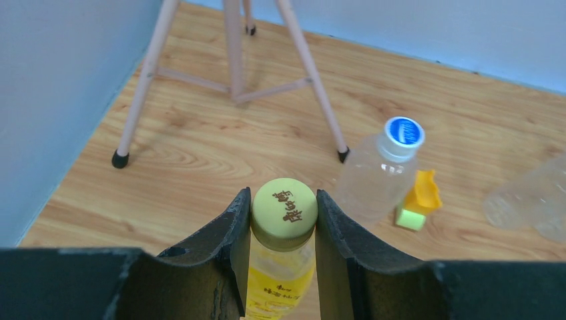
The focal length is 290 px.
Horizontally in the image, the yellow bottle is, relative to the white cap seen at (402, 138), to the left.
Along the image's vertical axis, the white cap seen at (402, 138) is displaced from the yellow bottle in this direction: up.
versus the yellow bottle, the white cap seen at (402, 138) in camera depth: farther
